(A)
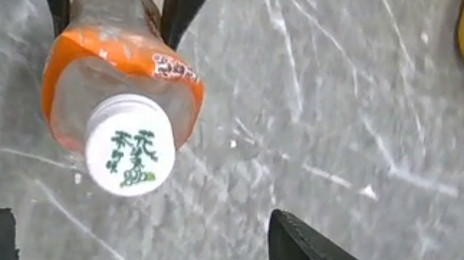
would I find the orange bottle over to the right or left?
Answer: Left.
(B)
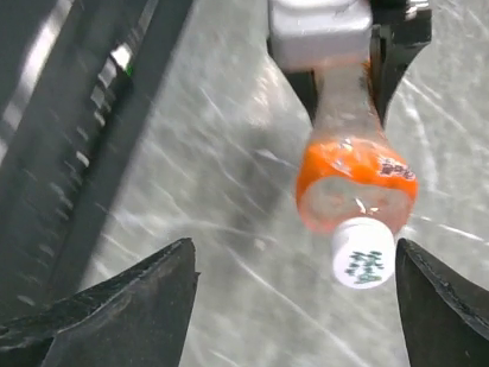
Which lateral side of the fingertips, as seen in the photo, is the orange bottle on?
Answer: Right.
